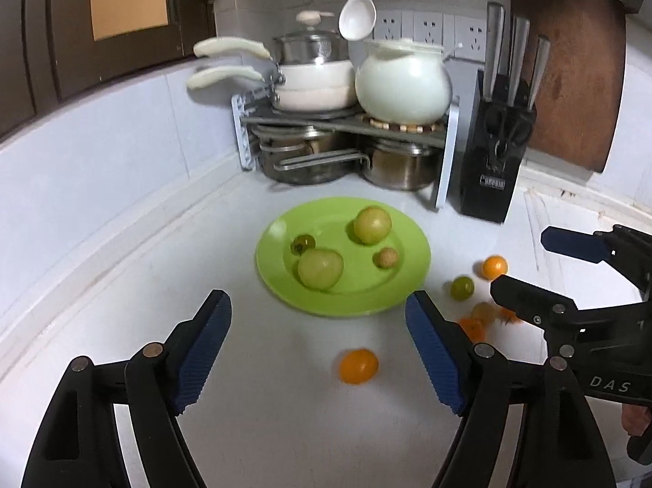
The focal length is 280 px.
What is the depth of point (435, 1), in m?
0.393
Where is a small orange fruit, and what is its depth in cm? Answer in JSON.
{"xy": [358, 366], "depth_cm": 21.6}
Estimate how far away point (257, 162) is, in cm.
58.9
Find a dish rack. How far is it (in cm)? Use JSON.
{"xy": [251, 108], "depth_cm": 51.7}
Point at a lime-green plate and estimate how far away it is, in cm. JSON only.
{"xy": [366, 288], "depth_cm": 31.4}
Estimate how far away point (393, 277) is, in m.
0.321
